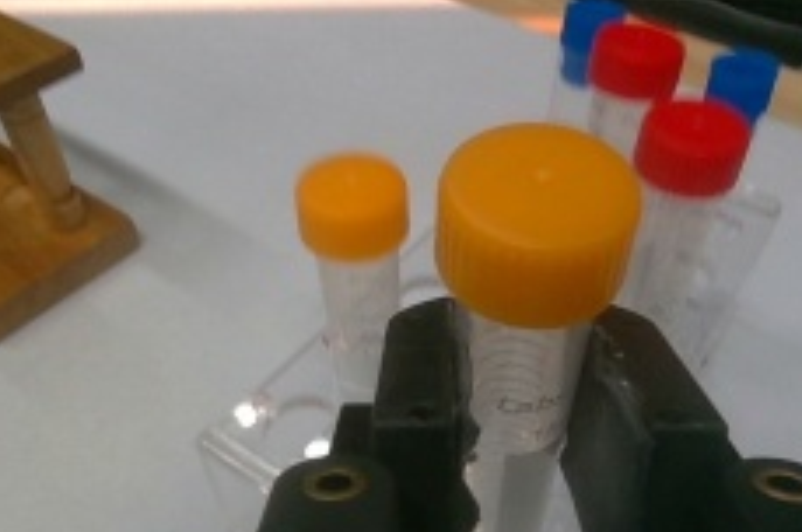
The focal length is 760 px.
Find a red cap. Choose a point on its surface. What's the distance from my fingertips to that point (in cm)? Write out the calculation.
Where the fingertips would meet: at (500, 369), depth: about 11.2 cm
Red cap: at (695, 131), depth: about 14.4 cm
Forward = object depth - fingertip depth = 14.4 - 11.2 = 3.2 cm
Right of the fingertips: about 4.0 cm
Down from the fingertips: about -4.3 cm
Total distance = sqrt(forward^2 + right^2 + down^2) = sqrt(3.2^2 + 4.0^2 + (-4.3)^2) = 6.7 cm
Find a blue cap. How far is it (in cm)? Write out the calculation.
Position in the image: (744, 71)
Edges: (712, 72), (773, 90)
Apparent span = sqrt((773 - 712)^2 + (90 - 72)^2) = 64 px
Physical span: about 1.5 cm
Depth = focal length * physical span / apparent span = 760 * 1.5 / 64 = 17.8 cm
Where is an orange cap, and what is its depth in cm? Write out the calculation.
Position in the image: (537, 201)
Edges: (531, 327), (543, 125)
Apparent span = sqrt((543 - 531)^2 + (327 - 125)^2) = 202 px
Physical span: about 1.9 cm
Depth = focal length * physical span / apparent span = 760 * 1.9 / 202 = 7.1 cm
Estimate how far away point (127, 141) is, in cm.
35.6
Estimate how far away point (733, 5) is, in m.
1.899
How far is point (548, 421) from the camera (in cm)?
9.0
